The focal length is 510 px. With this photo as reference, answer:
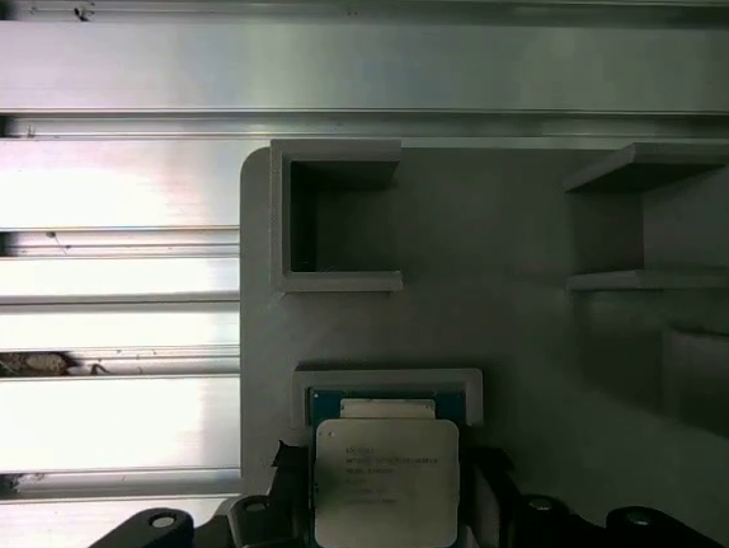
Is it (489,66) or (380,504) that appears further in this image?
(489,66)

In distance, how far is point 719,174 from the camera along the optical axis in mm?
137

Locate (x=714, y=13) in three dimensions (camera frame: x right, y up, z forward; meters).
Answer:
(0.126, 0.094, 0.181)

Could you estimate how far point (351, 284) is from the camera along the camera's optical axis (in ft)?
0.412

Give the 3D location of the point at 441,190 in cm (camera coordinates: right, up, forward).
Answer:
(2.5, 2.8, 16.6)

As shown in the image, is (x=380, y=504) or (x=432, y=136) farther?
(x=432, y=136)

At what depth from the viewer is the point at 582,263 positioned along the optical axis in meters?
0.168

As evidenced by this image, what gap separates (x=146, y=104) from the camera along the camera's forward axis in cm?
16.8

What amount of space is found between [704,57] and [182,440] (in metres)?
0.225

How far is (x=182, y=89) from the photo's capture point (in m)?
0.168

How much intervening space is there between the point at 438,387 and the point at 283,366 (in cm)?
4.9

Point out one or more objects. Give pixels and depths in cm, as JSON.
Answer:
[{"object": "grey fixture plate", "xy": [526, 328], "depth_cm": 16.7}, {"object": "cpu", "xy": [386, 473], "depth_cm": 14.9}]

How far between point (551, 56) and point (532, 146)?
0.033m

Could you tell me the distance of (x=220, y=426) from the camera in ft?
0.544

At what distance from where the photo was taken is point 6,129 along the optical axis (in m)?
0.168

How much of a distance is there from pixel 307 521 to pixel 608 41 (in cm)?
18.7

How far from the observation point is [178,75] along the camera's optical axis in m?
0.168
